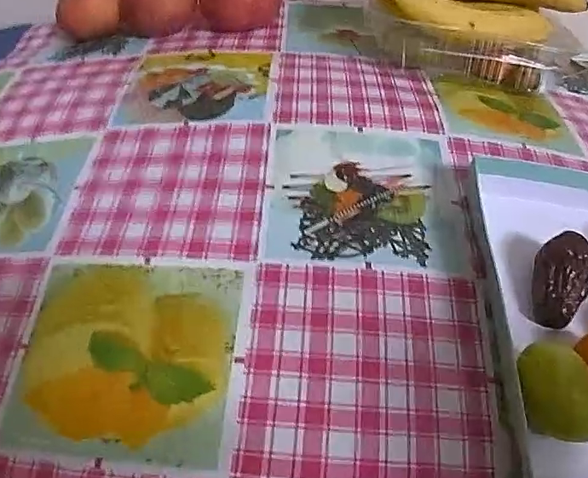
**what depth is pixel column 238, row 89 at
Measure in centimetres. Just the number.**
39.9

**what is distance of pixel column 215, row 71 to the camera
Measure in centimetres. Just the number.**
42.0

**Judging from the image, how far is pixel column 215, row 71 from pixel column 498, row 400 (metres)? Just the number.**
0.326

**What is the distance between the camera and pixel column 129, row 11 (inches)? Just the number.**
18.2

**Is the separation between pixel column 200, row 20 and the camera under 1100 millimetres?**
Yes

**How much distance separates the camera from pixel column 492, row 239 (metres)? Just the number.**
0.300

